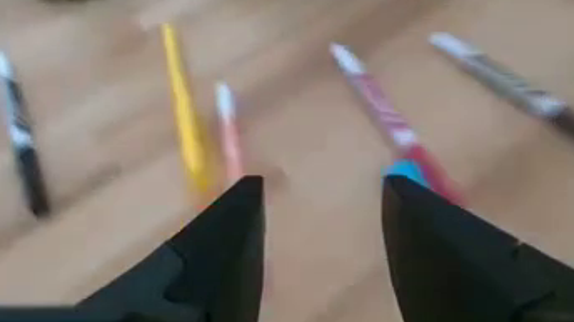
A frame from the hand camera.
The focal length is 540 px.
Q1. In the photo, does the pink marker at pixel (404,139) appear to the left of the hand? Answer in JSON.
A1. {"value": false}

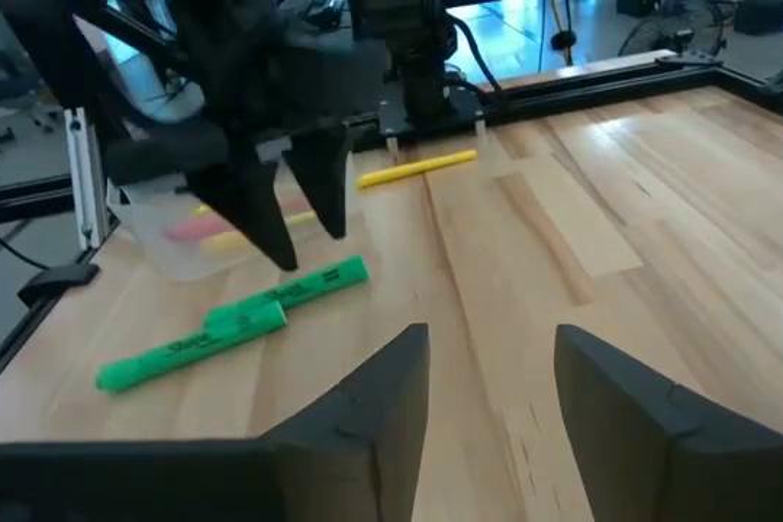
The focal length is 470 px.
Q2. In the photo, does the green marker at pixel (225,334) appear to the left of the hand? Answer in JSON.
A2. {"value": true}

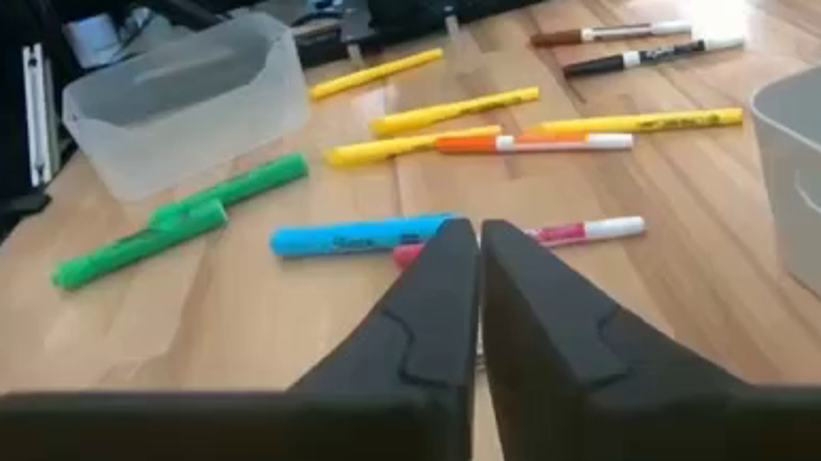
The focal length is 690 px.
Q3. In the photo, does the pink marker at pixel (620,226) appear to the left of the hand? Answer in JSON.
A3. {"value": false}

